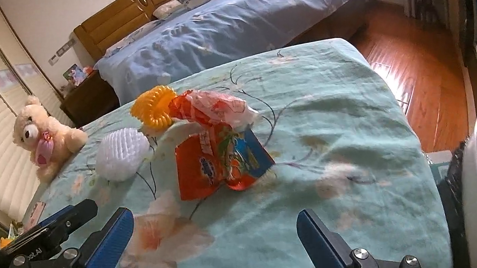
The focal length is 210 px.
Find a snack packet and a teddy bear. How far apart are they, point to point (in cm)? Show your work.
Snack packet: pixel (219, 154), depth ≈ 17.9 cm
Teddy bear: pixel (51, 142), depth ≈ 40.2 cm
Offset across the image ≈ 40.4 cm
Depth offset = 40.2 - 17.9 = 22.3 cm
Distance = sqrt(offset across the image^2 + depth offset^2) = sqrt(40.4^2 + 22.3^2) = 46.1 cm
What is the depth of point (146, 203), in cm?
22.2
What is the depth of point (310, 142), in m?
0.177
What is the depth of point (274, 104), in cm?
23.4
